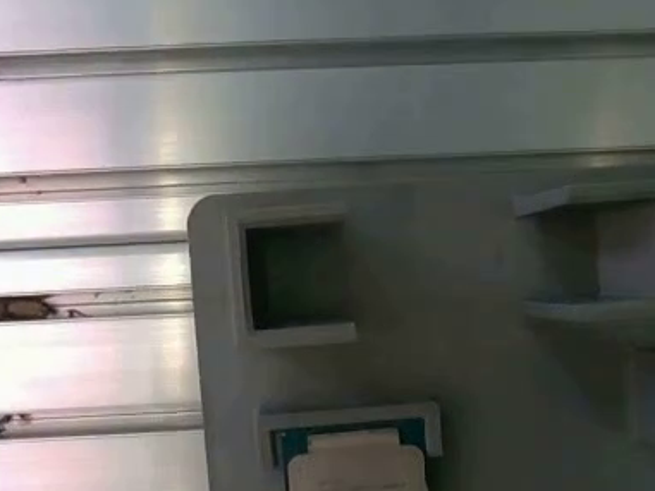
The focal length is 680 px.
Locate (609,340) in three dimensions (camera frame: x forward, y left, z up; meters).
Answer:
(0.231, -0.094, -0.032)

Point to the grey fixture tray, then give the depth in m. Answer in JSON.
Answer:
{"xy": [545, 442], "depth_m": 0.228}

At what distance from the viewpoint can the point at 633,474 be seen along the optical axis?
231 mm

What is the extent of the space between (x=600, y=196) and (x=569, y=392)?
0.072m

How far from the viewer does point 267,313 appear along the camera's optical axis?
0.220 m

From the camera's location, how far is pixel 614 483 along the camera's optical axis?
0.756ft

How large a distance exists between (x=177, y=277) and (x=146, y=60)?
0.073m

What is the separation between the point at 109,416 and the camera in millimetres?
223

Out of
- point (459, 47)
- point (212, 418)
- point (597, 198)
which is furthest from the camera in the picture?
point (459, 47)

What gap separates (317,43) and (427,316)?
9.8cm

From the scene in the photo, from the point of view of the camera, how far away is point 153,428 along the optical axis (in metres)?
0.224

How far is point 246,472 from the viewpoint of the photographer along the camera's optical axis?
0.712 feet

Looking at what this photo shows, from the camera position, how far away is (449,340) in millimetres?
226

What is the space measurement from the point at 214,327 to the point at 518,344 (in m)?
0.101

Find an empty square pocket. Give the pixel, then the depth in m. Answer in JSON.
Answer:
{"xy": [296, 277], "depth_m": 0.222}

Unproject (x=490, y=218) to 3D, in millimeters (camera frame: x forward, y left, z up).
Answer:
(228, -53, 8)

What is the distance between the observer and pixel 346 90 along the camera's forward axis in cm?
23.3

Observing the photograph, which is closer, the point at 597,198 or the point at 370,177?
the point at 597,198
